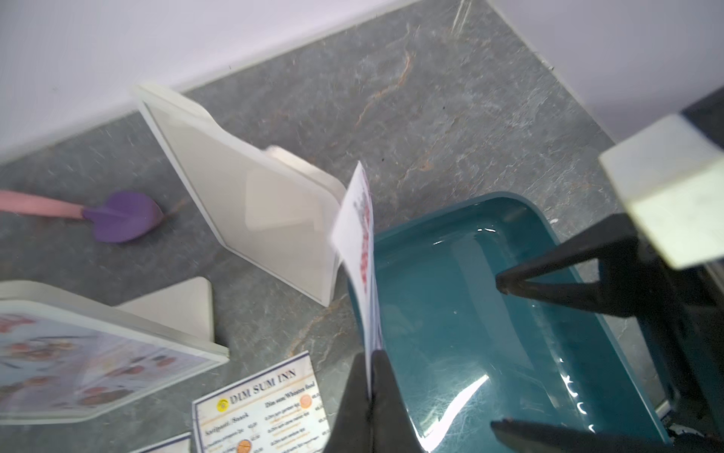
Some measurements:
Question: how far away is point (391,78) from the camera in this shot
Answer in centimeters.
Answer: Approximately 45.6cm.

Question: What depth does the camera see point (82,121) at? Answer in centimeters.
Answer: Roughly 40.7cm from the viewpoint.

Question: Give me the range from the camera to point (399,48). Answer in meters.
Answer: That's 0.479m.

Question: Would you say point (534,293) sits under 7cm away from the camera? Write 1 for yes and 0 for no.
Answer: 0

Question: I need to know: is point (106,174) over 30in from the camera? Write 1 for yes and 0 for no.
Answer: 0

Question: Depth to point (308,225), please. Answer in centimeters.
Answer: Somewhere near 19.9cm.

